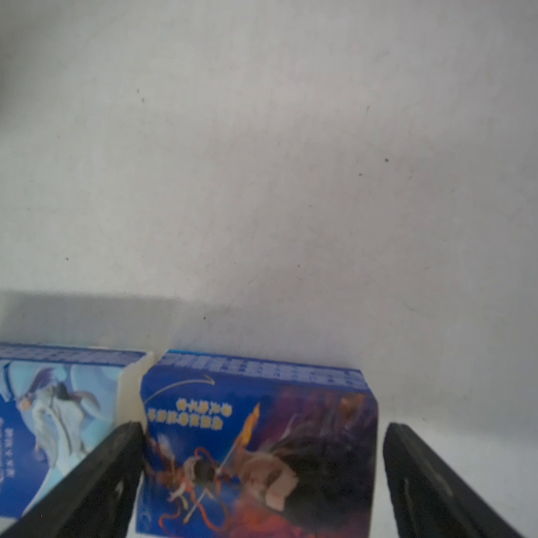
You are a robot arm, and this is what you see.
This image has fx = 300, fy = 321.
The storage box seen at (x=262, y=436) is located 0.8 cm from the end effector's fingertips.
